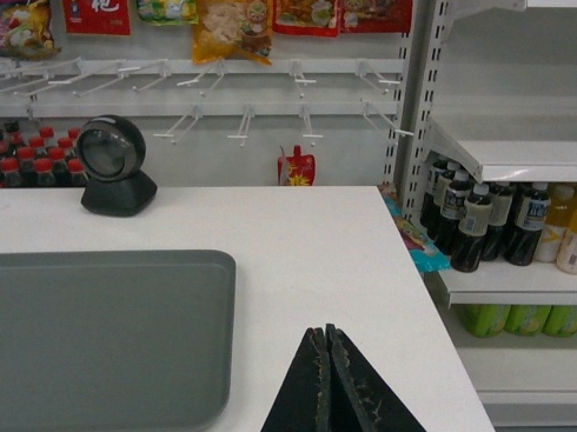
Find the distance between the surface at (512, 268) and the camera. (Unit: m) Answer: 1.11 m or so.
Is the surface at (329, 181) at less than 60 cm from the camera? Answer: no
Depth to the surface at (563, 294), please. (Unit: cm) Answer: 105 cm or so.
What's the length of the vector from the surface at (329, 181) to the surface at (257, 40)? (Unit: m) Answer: Approximately 0.41 m.
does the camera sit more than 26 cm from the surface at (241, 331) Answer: yes
